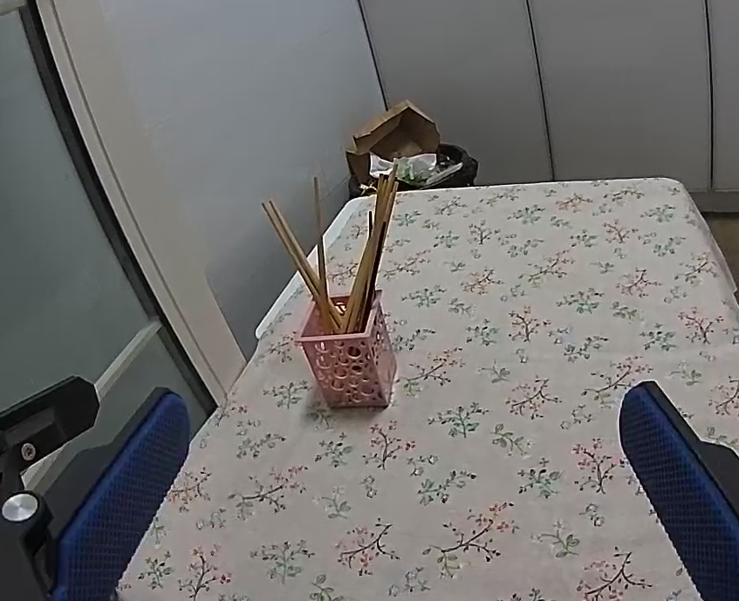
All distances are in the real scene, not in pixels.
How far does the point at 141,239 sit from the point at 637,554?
54.5 cm

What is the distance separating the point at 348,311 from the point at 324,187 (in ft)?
1.914

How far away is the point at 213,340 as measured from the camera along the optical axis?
2.094ft

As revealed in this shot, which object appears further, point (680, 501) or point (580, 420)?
point (580, 420)

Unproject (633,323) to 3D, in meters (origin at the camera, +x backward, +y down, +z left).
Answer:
(-0.553, 0.031, -0.294)

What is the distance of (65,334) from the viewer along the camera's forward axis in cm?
46.4

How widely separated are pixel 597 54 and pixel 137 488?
3.967 feet

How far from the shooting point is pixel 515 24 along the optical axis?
104.7 centimetres

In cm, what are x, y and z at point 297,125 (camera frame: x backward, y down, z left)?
(-98.8, -33.3, 14.2)

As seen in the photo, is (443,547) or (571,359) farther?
(571,359)

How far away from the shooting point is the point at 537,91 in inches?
44.29

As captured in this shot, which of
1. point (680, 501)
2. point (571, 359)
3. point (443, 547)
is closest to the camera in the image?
point (680, 501)

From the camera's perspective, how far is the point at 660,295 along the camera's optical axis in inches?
22.47

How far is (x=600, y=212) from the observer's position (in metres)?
0.733

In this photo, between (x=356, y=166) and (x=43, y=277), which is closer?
(x=43, y=277)

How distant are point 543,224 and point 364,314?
0.358 m

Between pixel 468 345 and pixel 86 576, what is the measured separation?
1.820 ft

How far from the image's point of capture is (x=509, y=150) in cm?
124.4

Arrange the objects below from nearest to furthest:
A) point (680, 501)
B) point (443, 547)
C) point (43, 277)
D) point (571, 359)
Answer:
point (680, 501), point (443, 547), point (43, 277), point (571, 359)

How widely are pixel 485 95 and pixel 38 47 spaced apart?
1.013 meters

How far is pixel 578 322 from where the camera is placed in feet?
1.907

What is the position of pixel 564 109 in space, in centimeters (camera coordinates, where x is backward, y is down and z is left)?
(-112.6, -43.5, -44.7)

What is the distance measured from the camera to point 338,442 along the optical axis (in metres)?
0.537
